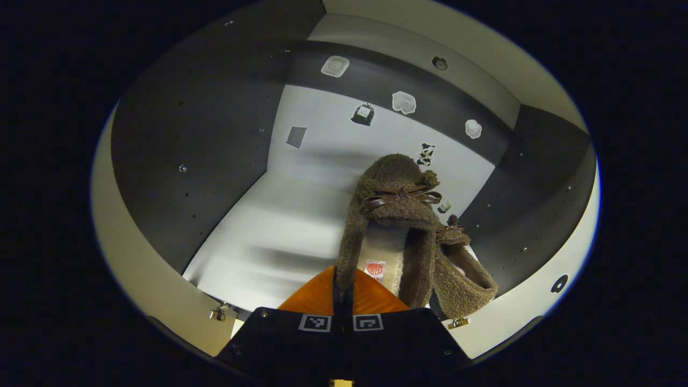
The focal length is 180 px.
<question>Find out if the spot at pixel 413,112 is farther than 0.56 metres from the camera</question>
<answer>no</answer>
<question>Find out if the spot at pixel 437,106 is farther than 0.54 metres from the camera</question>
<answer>no</answer>
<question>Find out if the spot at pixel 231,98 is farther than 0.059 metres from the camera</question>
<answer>yes</answer>
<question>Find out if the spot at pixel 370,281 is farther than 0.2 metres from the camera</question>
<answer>no</answer>
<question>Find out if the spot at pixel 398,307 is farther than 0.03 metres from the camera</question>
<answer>yes</answer>
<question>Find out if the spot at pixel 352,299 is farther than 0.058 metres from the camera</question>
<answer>yes</answer>
